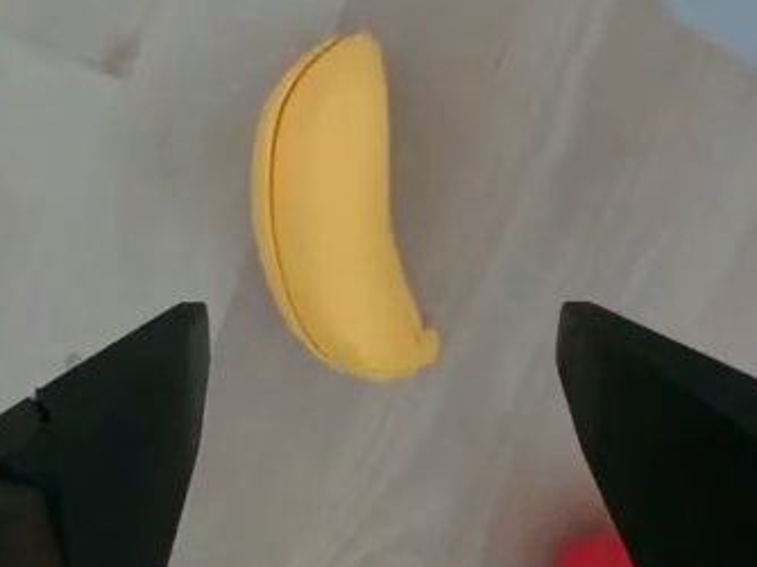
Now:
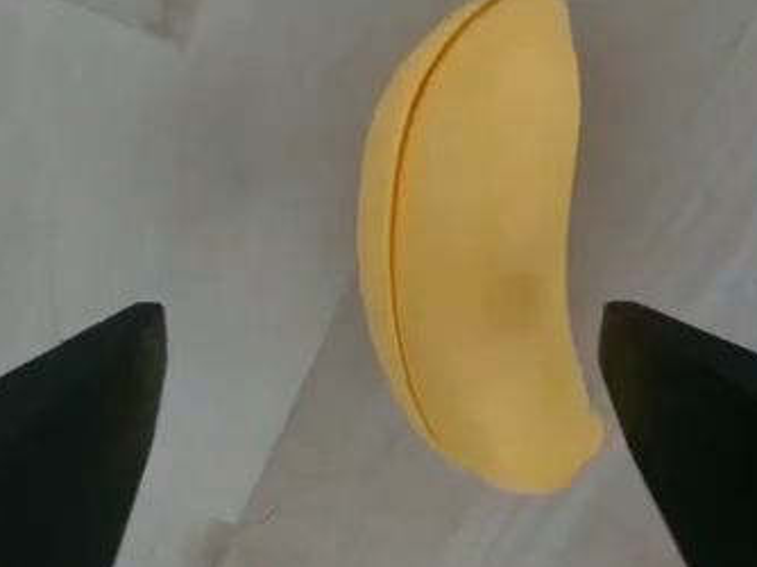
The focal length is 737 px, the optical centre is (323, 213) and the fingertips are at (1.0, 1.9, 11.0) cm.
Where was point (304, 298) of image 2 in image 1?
[217, 261]
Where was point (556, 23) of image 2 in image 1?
[372, 62]
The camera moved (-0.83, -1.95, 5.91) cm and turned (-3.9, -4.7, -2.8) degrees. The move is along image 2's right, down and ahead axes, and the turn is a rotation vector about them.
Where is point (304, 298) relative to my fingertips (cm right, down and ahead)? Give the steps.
Same point in image 1: (217, 261)
Lens distortion: small
Corrected for the turn = (217, 261) rotated by (3.9, 4.7, 2.8) degrees = (277, 207)
Parallax in y = 207 - 298 = -91 px
Pixels from centre = 207 - 213 = -6 px
Depth = (focal length * move down - pixels from centre * move ahead) / parallax = (737 * (-1.95) - (-6) * 5.91) / (-91) = (-1437.15 - (-35.46)) / (-91) = -1401.69 / (-91) = 15.4 cm
Right of the camera = (x - centre x) * depth / focal length = (304 - 323) * 15.4 / 737 = -0.4 cm
Down from the camera = (y - centre y) * depth / focal length = (298 - 213) * 15.4 / 737 = 1.8 cm
Offset = (right, down, depth) - fingertips = (-0.4, 1.8, 15.4) - (1.0, 1.9, 11.0) = (-1.4, -0.1, 4.4) cm
Would closing now pinch that exact spot? no
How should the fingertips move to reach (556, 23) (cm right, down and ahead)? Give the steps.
Same point in image 1: (372, 62)
Lens distortion: small
Corrected for the turn = (372, 62) rotated by (3.9, 4.7, 2.8) degrees = (443, 11)
Parallax in x = 443 - 556 = -113 px
Pixels from centre = 443 - 323 = 120 px
Depth = (focal length * move right - pixels from centre * move ahead) / parallax = (737 * (-0.83) - 120 * 5.91) / (-113) = (-611.71 - 709.2) / (-113) = -1320.91 / (-113) = 11.7 cm
Right of the camera = (x - centre x) * depth / focal length = (556 - 323) * 11.7 / 737 = 3.7 cm
Down from the camera = (y - centre y) * depth / focal length = (23 - 213) * 11.7 / 737 = -3.0 cm
Offset = (right, down, depth) - fingertips = (3.7, -3.0, 11.7) - (1.0, 1.9, 11.0) = (2.7, -4.9, 0.7) cm
Would closing now pinch that exact spot? no
